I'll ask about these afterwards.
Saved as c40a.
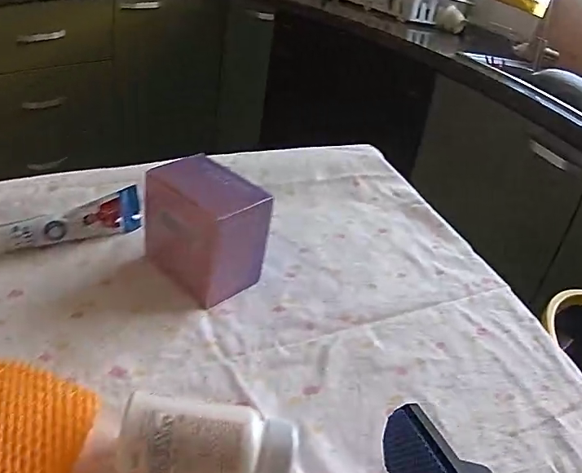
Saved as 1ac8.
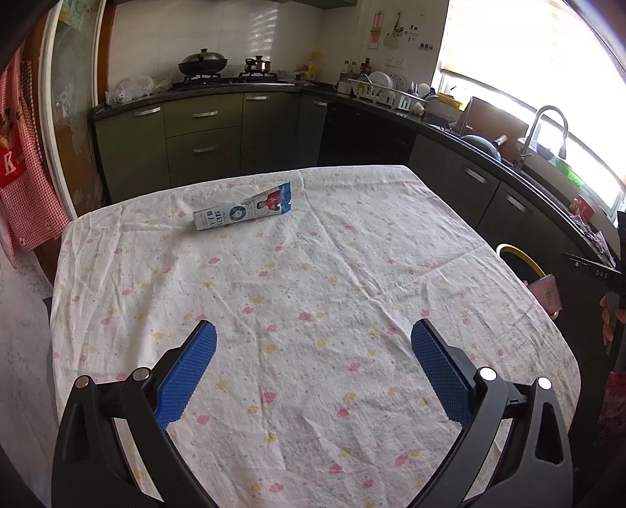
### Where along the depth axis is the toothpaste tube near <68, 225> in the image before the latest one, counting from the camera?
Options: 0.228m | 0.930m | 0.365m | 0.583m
0.365m

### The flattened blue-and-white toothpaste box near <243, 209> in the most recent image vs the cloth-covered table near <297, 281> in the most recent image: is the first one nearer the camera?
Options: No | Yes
No

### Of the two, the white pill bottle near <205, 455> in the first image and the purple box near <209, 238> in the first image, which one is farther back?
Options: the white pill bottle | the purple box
the purple box

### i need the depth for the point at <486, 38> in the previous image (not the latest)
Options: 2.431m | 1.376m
1.376m

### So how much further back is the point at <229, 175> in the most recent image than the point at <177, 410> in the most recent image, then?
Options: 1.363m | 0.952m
1.363m

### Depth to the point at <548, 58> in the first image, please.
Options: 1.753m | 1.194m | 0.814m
1.194m

